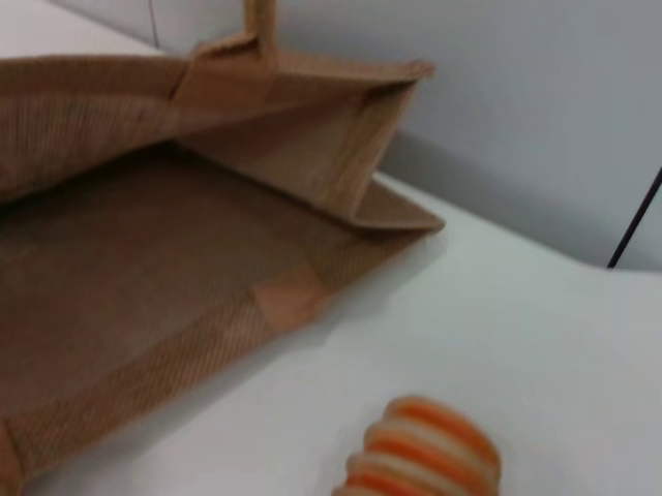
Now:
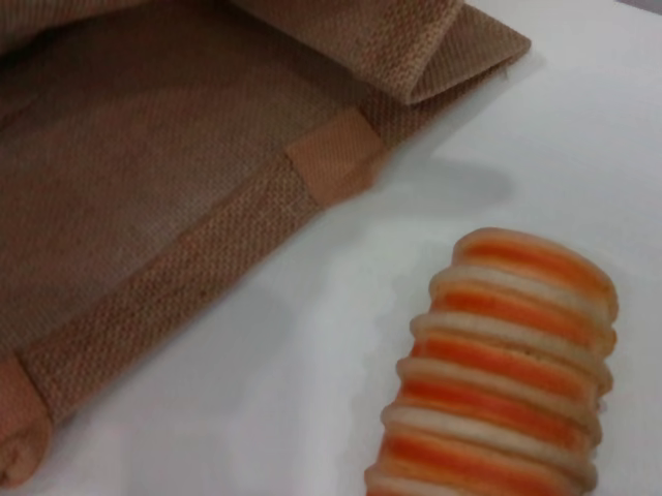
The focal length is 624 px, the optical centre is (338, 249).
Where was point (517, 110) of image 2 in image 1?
[432, 274]
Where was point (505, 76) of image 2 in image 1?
[426, 251]
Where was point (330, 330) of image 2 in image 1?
[270, 433]
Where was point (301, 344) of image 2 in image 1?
[245, 443]
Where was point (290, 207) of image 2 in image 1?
[248, 331]
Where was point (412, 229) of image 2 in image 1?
[344, 357]
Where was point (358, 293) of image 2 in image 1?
[296, 405]
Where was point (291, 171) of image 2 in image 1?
[253, 303]
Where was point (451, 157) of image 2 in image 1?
[379, 305]
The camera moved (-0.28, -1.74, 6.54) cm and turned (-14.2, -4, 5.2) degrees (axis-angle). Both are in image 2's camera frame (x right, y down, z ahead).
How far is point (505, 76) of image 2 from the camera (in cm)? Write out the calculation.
In image 1: (426, 251)
Lens distortion: small
With the camera's turn undone = (426, 251) rotated by (14.2, 4, -5.2) degrees = (467, 82)
Parallax in x = 467 - 505 = -38 px
Pixels from centre = 467 - 338 = 129 px
Depth = (focal length × move right - pixels from centre × move ahead) / parallax = (624 × (-0.28) - 129 × 6.54) / (-38) = (-174.72 - 843.66) / (-38) = -1018.38 / (-38) = 26.8 cm
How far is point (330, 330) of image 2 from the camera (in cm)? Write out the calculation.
In image 1: (270, 433)
Lens distortion: small
With the camera's turn undone = (270, 433) rotated by (14.2, 4, -5.2) degrees = (325, 276)
Parallax in y = 276 - 330 = -54 px
Pixels from centre = 276 - 249 = 27 px
Depth = (focal length × move down - pixels from centre × move ahead) / parallax = (624 × (-1.74) - 27 × 6.54) / (-54) = (-1085.76 - 176.58) / (-54) = -1262.34 / (-54) = 23.4 cm
